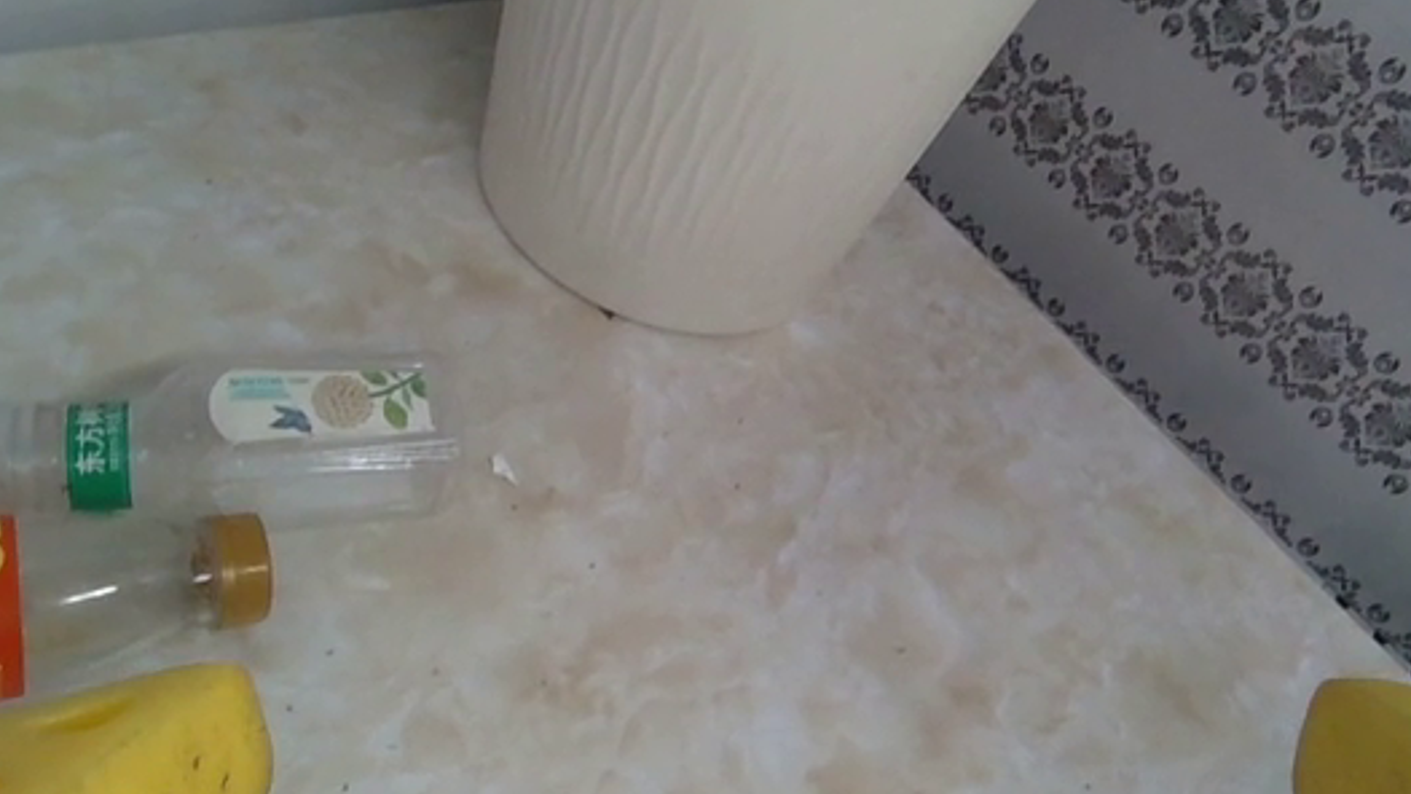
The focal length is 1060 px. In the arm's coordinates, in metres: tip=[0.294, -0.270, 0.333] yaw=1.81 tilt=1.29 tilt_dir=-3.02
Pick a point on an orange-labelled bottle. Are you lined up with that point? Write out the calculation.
Orange-labelled bottle: at (81, 599)
Going straight down, the gripper lands: below the image
Error right in the image ≈ -0.125 m
Error up in the image ≈ 0.138 m
Image right, in the arm's axes = (cos(yaw), sin(yaw)) = (cos(1.81), sin(1.81)) = (-0.237, 0.972)
Image up, in the arm's axes = (-sin(yaw), cos(yaw)) = (-0.972, -0.237)
Move = error right × image right + error up × image up = -0.125 × (-0.237, 0.972) + 0.138 × (-0.972, -0.237) = (-0.105, -0.154) m
New position = tip + move = (0.294, -0.270) + (-0.105, -0.154) = (0.189, -0.424) m
Length of the move = √((-0.105)² + (-0.154)²) = 0.186 m
Lined up (within 0.02 m)? 0.186 ≥ 0.02, so no
